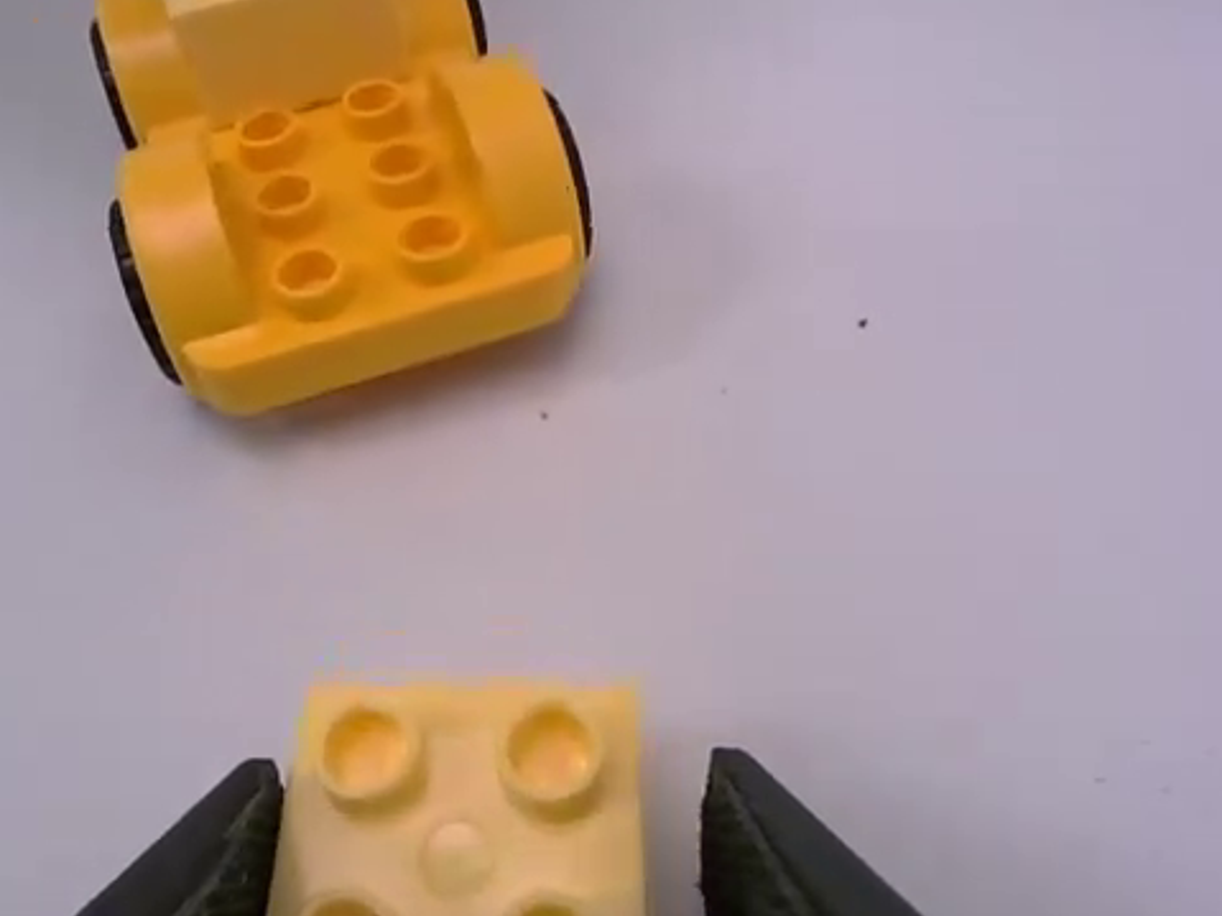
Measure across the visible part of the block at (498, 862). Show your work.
Real size ≈ 3.1 cm
Edges: (276, 862), (644, 862)
Apparent size = 644 − 276 = 368 px
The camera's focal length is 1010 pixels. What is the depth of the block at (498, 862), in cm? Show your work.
Distance = focal length × real size / apparent size = 1010 × 3.1 / 368 = 8.5 cm
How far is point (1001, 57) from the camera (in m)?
0.173
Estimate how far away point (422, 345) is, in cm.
12.7
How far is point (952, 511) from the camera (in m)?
0.121
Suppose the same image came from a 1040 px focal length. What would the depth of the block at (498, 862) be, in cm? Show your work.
Distance = focal length × real size / apparent size = 1040 × 3.1 / 368 = 8.8 cm
